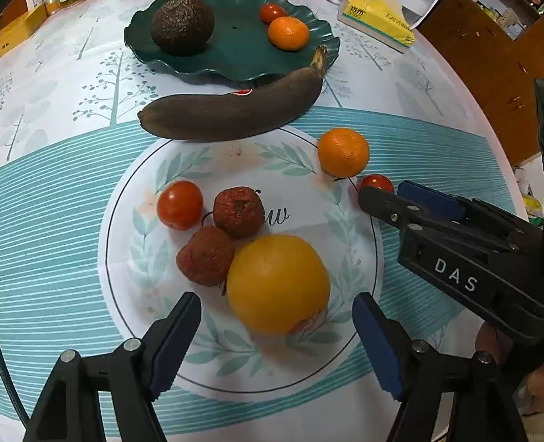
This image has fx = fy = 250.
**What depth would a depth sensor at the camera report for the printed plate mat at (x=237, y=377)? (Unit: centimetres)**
12.6

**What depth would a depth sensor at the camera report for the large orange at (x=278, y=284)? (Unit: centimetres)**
10.3

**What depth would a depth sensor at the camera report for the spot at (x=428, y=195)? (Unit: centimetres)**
15.6

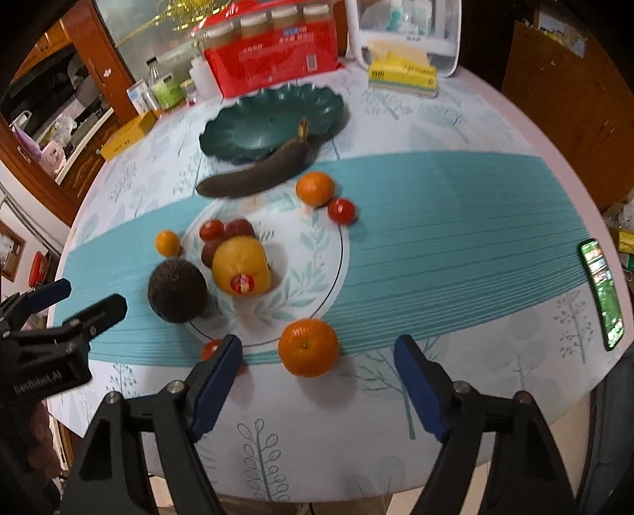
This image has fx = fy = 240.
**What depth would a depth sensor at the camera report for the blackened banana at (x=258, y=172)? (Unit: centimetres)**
25.3

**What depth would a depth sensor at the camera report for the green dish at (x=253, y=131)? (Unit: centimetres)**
33.3

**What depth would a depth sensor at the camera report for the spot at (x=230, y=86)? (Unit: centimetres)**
39.4

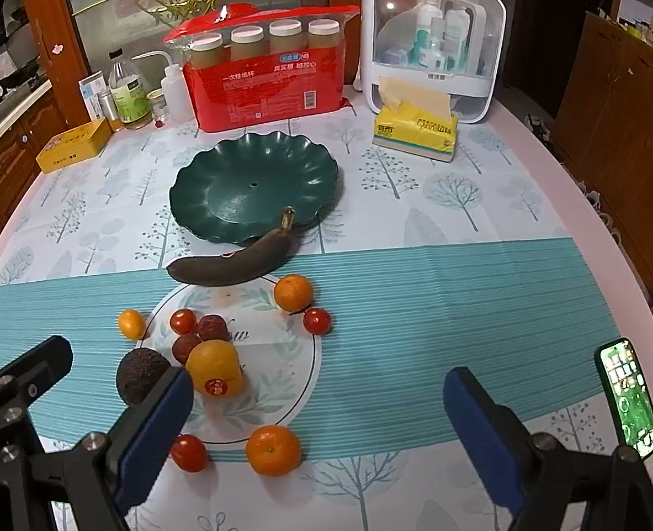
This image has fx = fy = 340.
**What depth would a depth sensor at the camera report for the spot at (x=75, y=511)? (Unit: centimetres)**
4.2

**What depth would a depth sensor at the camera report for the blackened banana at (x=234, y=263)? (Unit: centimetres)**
35.5

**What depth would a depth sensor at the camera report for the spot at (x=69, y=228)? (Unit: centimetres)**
44.5

